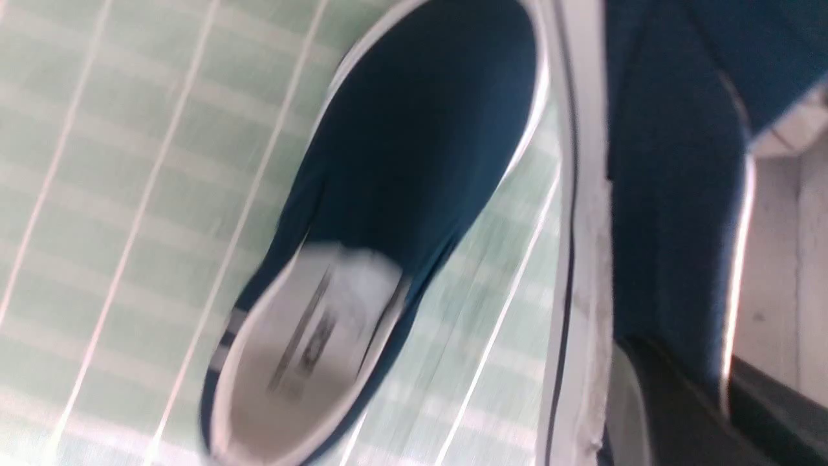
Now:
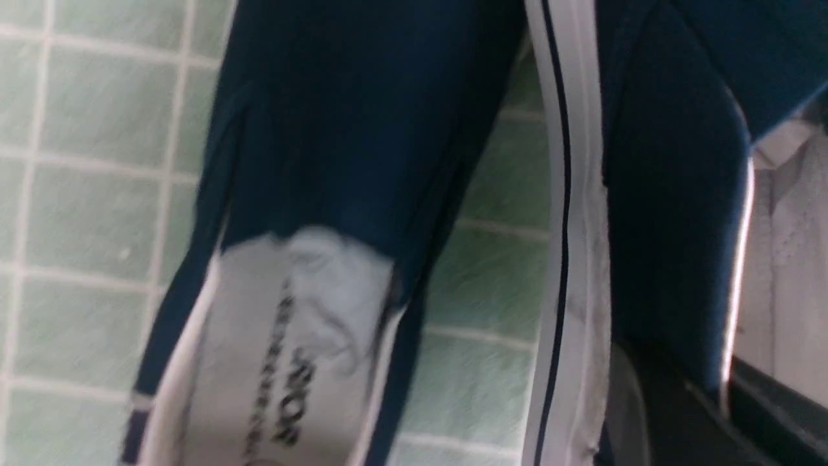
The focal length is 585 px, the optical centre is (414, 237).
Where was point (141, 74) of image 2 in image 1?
[245, 131]
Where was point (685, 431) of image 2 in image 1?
on the gripper
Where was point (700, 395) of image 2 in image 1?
on the gripper
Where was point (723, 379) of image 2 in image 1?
on the gripper
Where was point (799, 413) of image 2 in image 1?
on the gripper
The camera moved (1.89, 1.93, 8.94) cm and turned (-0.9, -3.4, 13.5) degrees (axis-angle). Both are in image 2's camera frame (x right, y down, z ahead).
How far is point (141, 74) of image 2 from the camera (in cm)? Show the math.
In image 1: (245, 131)
Lens distortion: small
Without the rotation = (245, 131) rotated by (0.9, 3.4, -13.5) degrees = (261, 161)
Shift in x = 261 - 141 = 120 px
Pixels from centre = 261 - 414 = -153 px
Depth = (focal length * move right - pixels from centre * move ahead) / shift = (585 * 1.89 - (-153) * 8.94) / 120 = (1105.65 - (-1367.82)) / 120 = 2473.47 / 120 = 20.6 cm
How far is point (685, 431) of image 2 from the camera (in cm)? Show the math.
In image 1: it moves with the camera, so can't triangulate
Depth ~ 7.5 cm
